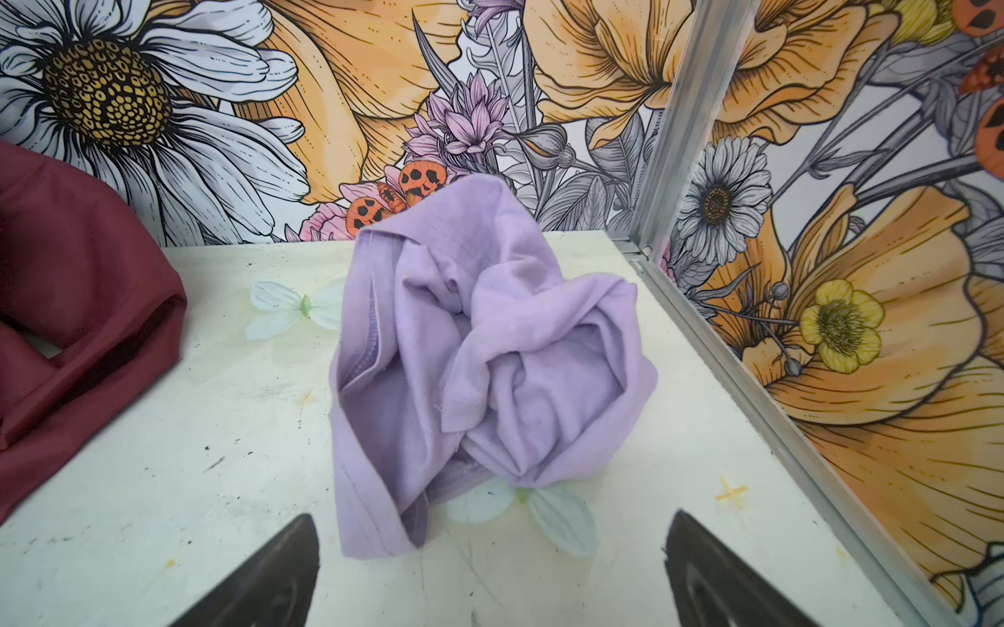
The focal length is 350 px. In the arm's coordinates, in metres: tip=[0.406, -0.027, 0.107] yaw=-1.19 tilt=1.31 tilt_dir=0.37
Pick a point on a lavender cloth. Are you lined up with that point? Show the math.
Lavender cloth: at (489, 369)
Going straight down, the gripper lands at: (482, 623)
Error right in the image ≈ 0.001 m
Error up in the image ≈ 0.077 m
Image right, in the arm's axes = (cos(yaw), sin(yaw)) = (cos(-1.19), sin(-1.19)) = (0.372, -0.928)
Image up, in the arm's axes = (-sin(yaw), cos(yaw)) = (0.928, 0.372)
Move = error right × image right + error up × image up = 0.001 × (0.372, -0.928) + 0.077 × (0.928, 0.372) = (0.072, 0.028) m
New position = tip + move = (0.406, -0.027) + (0.072, 0.028) = (0.478, 0.001) m
Length of the move = √(0.072² + 0.028²) = 0.077 m
Lined up (within 0.02 m)? 0.077 ≥ 0.02, so no
